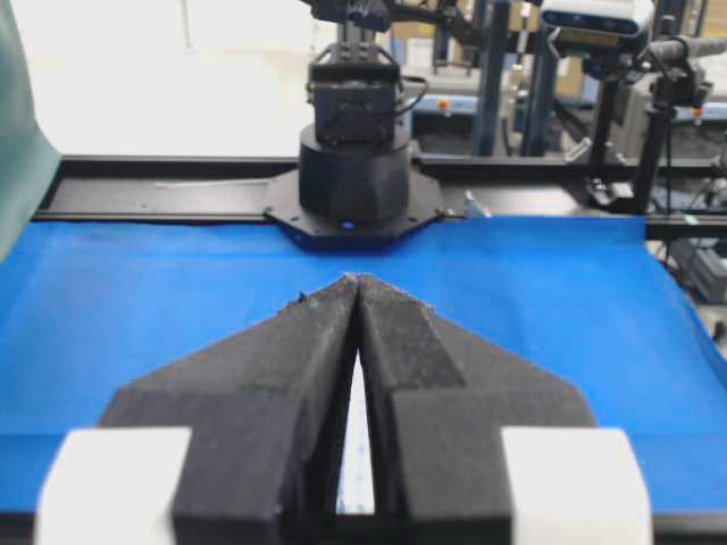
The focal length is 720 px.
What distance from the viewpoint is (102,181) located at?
0.94 m

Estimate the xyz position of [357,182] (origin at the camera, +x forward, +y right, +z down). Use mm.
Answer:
(776, 7, -92)

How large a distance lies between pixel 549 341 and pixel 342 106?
0.64m

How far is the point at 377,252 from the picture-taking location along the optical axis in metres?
0.78

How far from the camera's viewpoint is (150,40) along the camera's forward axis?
3.85 m

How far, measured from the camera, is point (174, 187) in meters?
0.93

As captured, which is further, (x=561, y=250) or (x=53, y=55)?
(x=53, y=55)

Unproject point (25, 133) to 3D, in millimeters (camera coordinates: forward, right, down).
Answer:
(761, -344, -142)

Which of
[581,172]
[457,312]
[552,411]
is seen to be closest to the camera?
[552,411]

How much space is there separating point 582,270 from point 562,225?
6.8cm

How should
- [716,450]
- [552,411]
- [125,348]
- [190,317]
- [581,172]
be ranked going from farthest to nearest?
[581,172], [190,317], [125,348], [716,450], [552,411]

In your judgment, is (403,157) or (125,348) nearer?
(125,348)

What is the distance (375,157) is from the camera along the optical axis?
76.5cm

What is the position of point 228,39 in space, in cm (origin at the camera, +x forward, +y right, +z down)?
(394.8, -66.8, -125.3)

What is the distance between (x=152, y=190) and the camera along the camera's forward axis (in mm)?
920

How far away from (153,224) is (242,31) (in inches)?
132.16

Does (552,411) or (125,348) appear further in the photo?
(125,348)

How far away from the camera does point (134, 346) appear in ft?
0.39

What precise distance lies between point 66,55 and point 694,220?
3675 millimetres

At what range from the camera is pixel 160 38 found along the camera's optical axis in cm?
385.7

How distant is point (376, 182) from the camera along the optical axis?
0.78 metres

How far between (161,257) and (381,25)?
1.091ft

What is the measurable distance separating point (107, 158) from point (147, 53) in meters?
3.18
